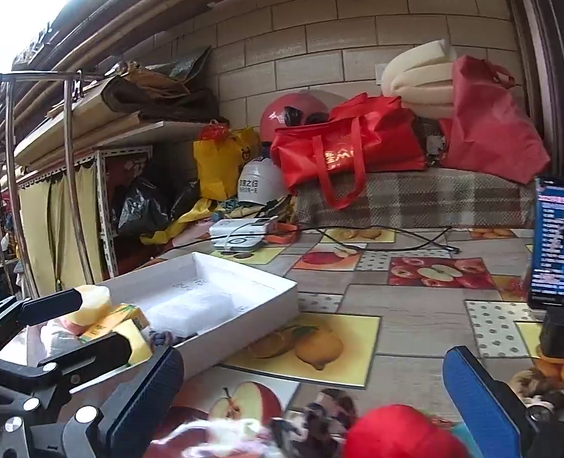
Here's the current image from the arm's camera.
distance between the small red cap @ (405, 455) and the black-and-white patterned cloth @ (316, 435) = 5.0 cm
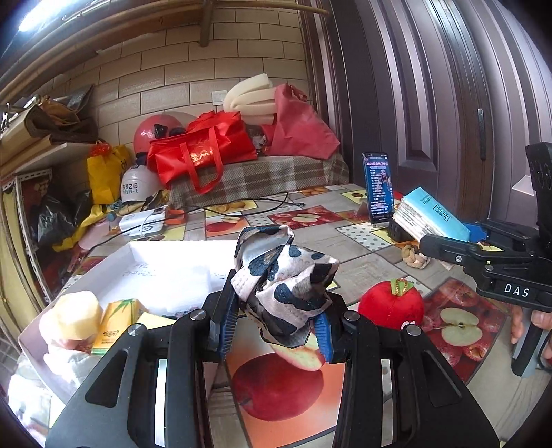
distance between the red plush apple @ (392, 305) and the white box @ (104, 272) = 41.3 cm
